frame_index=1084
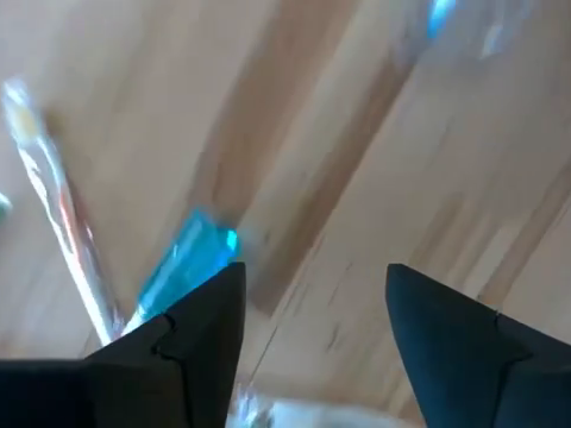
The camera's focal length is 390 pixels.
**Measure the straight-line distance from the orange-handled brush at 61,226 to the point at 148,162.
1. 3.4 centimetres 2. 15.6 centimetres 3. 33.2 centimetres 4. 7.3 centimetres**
4

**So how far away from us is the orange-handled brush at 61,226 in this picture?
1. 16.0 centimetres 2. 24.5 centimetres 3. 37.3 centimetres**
2

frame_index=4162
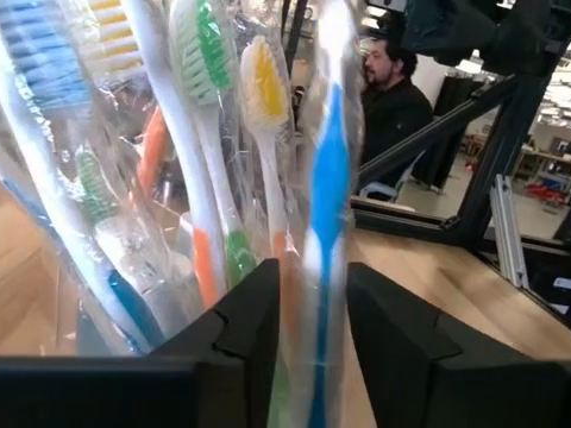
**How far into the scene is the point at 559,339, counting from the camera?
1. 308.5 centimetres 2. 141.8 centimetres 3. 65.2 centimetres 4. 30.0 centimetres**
4

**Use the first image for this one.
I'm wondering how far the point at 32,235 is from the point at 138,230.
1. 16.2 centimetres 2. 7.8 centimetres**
2

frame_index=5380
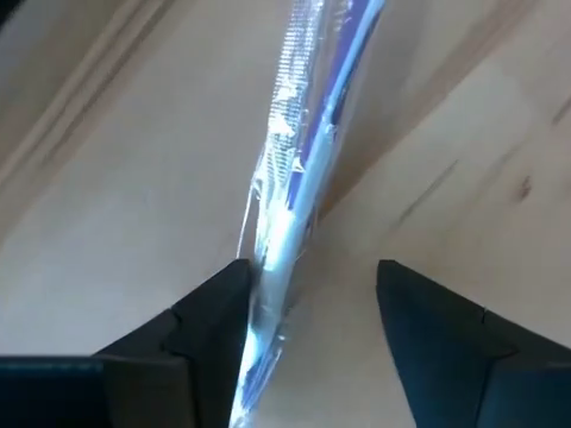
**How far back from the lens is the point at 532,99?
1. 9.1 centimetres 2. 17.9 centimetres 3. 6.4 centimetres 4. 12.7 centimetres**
1

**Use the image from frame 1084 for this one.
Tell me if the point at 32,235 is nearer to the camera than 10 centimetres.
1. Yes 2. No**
2

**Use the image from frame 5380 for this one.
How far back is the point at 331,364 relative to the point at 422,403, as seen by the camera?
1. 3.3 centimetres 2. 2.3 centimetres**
2

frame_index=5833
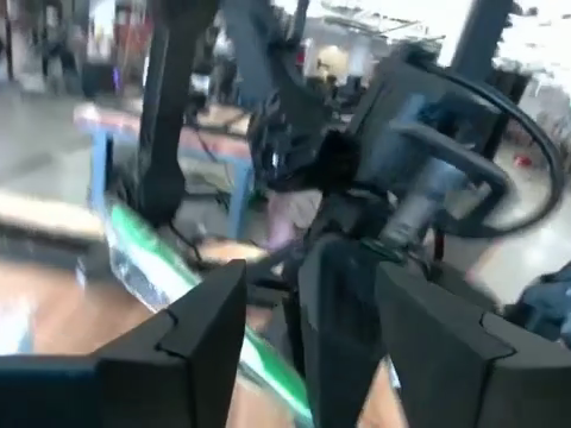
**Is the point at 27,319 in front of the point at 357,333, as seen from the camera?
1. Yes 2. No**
2

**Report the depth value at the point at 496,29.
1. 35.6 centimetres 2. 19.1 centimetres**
1

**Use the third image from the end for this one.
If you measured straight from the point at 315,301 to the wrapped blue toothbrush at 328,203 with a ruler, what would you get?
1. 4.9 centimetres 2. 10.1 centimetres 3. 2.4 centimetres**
3

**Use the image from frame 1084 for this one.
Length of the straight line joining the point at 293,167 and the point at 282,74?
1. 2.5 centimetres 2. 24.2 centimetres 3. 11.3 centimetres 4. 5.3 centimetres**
4

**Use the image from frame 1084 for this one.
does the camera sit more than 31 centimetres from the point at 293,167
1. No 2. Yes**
1

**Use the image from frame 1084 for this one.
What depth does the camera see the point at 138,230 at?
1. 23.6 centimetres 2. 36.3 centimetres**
1

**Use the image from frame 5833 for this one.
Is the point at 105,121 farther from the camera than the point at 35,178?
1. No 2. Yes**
1

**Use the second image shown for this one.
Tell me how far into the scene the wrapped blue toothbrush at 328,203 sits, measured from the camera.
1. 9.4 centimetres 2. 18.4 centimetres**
1

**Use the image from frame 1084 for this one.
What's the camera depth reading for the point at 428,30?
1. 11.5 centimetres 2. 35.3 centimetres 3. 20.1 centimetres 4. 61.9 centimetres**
3

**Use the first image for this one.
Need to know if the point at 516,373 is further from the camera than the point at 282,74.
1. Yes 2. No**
2

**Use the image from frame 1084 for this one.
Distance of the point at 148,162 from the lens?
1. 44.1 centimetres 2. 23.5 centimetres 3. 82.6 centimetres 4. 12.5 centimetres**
2

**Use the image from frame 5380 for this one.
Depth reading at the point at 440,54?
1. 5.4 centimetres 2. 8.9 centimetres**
2

